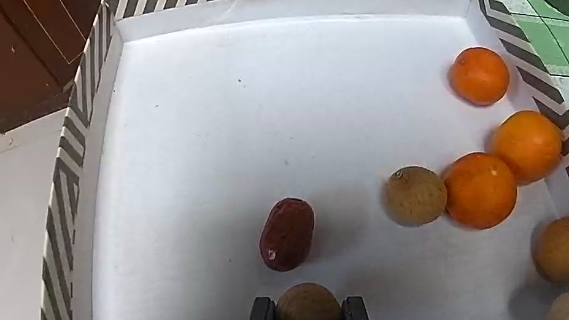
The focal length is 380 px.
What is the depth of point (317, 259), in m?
0.149
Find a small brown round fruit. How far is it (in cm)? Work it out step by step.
Pixel: (306, 311)
Opposite edges: (275, 317), (342, 317)
Span in pixels = 342 - 275 = 67 px
Actual span: about 2.0 cm
Depth = focal length * actual span / span in pixels = 380 * 2.0 / 67 = 11.3 cm
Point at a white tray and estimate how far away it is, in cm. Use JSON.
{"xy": [224, 94], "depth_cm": 18.0}
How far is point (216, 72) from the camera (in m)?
0.185
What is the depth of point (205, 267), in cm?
14.7
